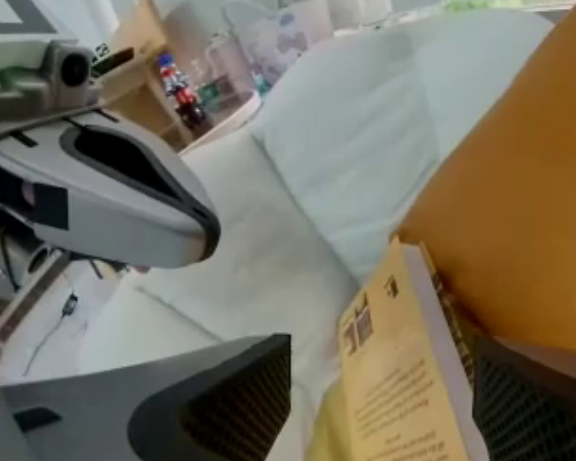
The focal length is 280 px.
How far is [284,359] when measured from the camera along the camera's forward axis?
9.5 cm

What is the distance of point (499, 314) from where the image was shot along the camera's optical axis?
0.491 ft

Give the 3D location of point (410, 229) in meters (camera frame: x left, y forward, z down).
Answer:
(-0.112, 0.247, 0.001)

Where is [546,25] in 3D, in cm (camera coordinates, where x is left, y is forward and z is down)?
(-28.3, 18.5, -23.9)

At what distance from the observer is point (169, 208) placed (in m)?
0.12

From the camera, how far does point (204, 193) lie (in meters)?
0.15

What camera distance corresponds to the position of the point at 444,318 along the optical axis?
18.0 centimetres

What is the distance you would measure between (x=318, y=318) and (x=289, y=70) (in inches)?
12.72

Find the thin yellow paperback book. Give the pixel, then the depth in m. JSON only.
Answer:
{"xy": [405, 422], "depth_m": 0.172}

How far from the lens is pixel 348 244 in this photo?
0.34m

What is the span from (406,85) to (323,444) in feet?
1.35

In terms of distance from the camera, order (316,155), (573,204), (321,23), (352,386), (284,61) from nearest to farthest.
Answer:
(573,204)
(352,386)
(316,155)
(321,23)
(284,61)

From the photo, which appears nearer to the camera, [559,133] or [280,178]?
[559,133]

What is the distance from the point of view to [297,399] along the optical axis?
12.74 inches

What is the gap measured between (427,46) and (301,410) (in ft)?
1.50

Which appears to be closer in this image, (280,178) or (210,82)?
(280,178)

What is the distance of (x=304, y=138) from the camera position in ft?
1.07

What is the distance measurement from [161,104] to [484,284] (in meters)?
1.25
